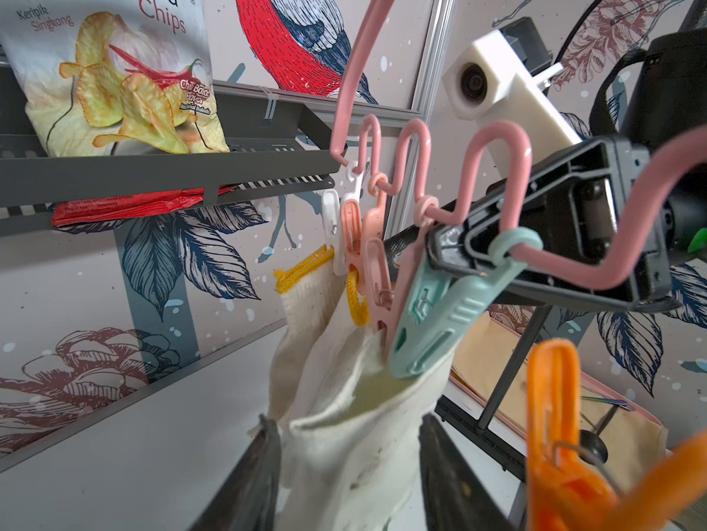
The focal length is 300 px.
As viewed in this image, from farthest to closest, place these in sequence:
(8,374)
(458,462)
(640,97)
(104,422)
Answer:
(104,422), (8,374), (640,97), (458,462)

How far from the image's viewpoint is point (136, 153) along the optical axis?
0.24 m

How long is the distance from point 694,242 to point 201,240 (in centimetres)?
55.6

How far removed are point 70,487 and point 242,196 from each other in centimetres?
38.9

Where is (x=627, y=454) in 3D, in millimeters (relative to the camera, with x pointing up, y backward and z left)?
(-298, -519, -462)

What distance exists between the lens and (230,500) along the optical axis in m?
0.07

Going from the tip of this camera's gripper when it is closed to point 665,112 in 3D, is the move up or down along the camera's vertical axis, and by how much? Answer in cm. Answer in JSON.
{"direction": "up", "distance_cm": 12.6}

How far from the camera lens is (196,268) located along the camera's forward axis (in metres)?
0.52

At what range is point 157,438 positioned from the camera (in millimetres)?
418

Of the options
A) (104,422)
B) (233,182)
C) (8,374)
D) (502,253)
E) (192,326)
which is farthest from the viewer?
(192,326)

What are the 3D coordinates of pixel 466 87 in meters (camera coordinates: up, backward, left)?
(0.095, -0.169, -0.064)

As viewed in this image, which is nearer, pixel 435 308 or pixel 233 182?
pixel 435 308

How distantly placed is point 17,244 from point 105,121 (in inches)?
8.76

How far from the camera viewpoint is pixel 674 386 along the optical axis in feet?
1.93

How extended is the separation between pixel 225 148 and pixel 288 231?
1.050 feet

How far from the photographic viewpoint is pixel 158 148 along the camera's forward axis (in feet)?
0.81

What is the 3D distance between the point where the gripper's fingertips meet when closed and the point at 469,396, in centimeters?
55.3

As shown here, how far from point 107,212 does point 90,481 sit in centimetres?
33.5

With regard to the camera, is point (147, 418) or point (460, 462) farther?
point (147, 418)

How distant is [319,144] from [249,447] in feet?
1.42

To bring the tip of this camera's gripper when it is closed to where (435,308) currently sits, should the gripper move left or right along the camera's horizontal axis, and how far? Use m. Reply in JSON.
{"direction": "right", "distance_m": 0.031}

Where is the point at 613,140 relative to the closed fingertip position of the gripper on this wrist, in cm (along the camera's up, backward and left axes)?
(9.2, -1.6, -9.9)

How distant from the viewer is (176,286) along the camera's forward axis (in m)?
0.50

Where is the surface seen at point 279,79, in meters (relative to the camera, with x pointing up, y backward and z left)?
(0.289, -0.486, 0.124)

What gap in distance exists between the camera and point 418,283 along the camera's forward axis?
0.11 metres

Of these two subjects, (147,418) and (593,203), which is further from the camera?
(147,418)

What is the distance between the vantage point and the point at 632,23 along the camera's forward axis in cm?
49.2
